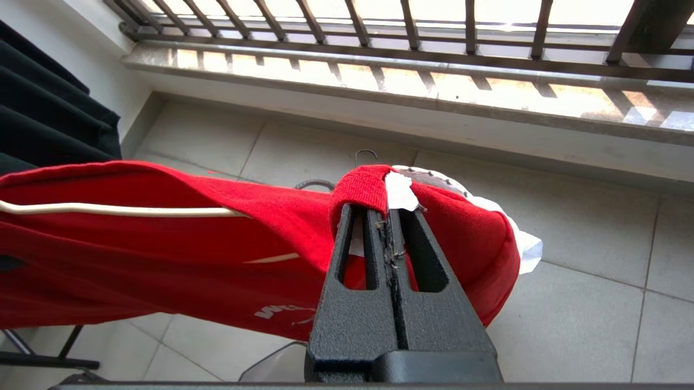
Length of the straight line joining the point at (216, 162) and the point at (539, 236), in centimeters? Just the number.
112.3

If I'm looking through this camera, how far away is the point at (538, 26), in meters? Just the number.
0.632

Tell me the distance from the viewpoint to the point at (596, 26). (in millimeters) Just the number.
673

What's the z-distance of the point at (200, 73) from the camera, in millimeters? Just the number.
1149

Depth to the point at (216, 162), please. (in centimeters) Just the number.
135.1

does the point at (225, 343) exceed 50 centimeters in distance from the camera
yes

